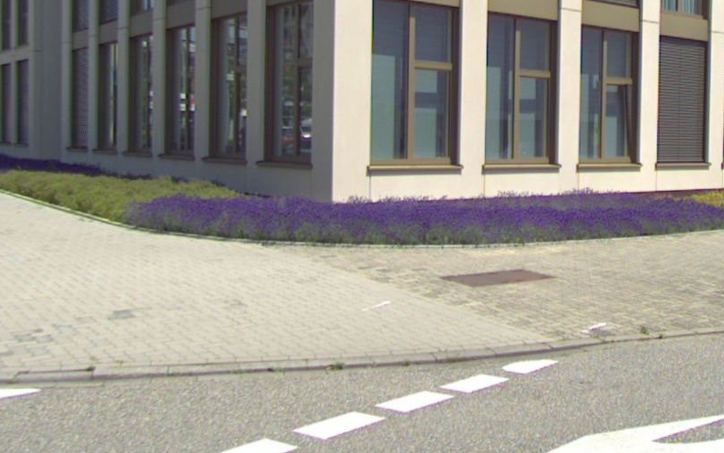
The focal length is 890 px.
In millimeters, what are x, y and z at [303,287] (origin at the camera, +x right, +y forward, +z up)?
(-582, 9388, -596)

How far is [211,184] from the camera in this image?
17667 millimetres

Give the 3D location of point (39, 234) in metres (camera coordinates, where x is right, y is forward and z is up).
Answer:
(-4.40, 12.94, -0.09)

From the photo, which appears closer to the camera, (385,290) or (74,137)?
(385,290)

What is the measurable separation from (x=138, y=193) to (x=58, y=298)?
7.23m

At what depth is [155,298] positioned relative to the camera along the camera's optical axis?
29.1 feet

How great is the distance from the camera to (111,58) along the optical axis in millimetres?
26198

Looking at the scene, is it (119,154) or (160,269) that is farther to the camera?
(119,154)

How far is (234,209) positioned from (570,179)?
8.55m

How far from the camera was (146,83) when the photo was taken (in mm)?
23616

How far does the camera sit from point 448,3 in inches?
655

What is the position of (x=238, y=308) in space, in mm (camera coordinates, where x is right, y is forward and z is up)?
(-1115, 8501, -726)

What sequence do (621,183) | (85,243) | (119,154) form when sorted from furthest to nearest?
(119,154)
(621,183)
(85,243)

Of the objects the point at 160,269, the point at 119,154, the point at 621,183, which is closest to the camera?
the point at 160,269

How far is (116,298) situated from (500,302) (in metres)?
3.70

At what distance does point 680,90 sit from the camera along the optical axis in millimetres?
20757

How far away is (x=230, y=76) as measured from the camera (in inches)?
811

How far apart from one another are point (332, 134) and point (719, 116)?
11.2m

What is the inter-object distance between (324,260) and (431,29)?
7513mm

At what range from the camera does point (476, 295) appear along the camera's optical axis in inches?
352

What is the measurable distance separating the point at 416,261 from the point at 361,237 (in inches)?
57.3

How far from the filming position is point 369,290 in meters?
9.24

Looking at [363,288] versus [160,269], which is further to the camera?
[160,269]
